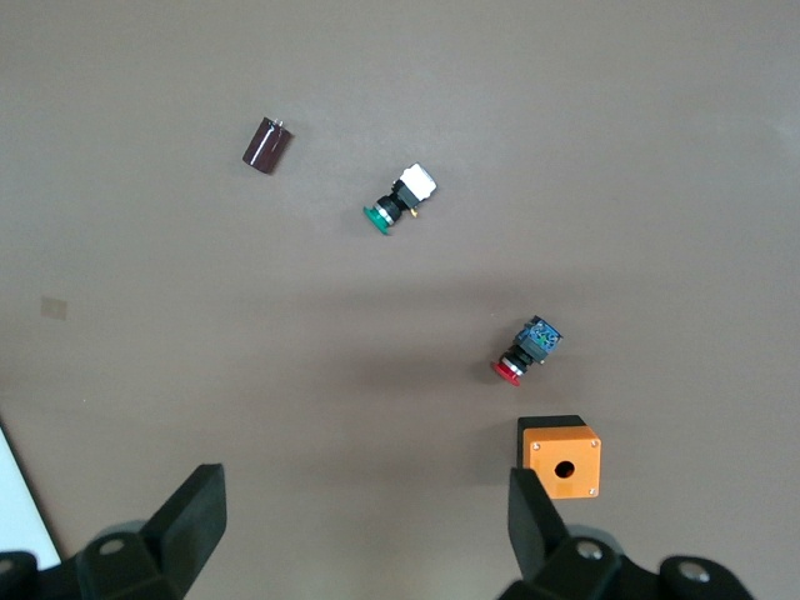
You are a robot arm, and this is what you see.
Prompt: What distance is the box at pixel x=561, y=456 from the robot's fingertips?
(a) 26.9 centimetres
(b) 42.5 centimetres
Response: (b) 42.5 centimetres

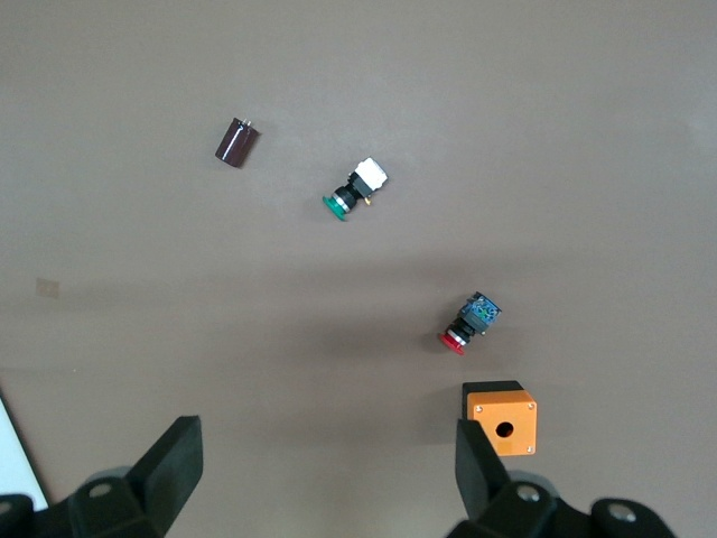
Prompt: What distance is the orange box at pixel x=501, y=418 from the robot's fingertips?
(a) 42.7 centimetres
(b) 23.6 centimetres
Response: (a) 42.7 centimetres

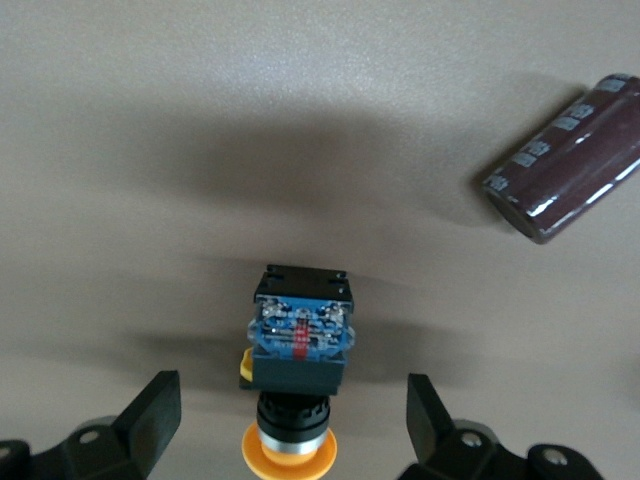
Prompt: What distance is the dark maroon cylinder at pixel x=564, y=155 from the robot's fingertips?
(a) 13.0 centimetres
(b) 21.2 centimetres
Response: (a) 13.0 centimetres

